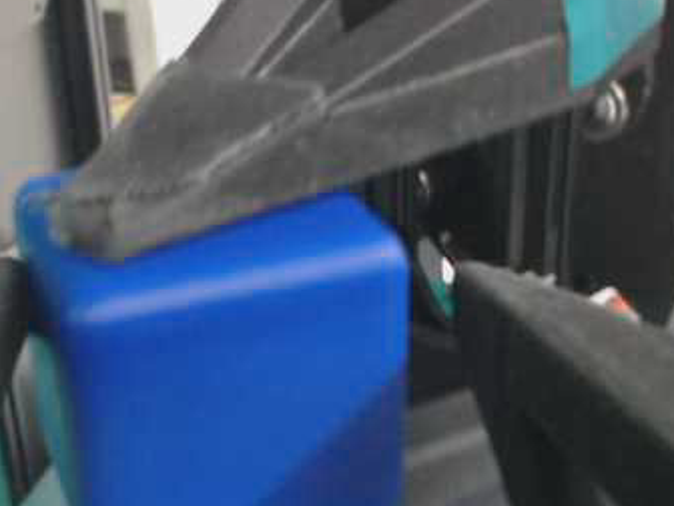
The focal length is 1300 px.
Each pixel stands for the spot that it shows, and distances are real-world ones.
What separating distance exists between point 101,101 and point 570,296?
0.630 meters

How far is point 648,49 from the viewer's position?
0.200 meters

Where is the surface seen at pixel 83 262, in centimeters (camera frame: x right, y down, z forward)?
(-2.8, 0.1, 14.5)

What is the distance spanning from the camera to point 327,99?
0.157 metres

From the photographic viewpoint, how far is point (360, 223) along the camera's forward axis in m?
0.154

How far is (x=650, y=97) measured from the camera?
0.740ft

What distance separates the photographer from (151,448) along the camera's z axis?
0.474ft

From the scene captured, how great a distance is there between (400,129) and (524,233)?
0.238 feet

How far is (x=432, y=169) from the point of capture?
241mm

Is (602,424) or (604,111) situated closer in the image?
(602,424)

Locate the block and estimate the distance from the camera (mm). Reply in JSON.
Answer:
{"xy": [227, 406], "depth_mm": 147}

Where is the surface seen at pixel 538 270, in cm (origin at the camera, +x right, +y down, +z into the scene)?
(3.5, 0.3, 23.1)

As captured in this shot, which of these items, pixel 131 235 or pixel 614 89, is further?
pixel 614 89

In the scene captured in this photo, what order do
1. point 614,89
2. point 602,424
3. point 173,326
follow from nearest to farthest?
point 602,424 → point 173,326 → point 614,89

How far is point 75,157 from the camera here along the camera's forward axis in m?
0.750

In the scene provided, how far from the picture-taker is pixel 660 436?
9.9cm

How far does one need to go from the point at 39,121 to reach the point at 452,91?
1.861 ft
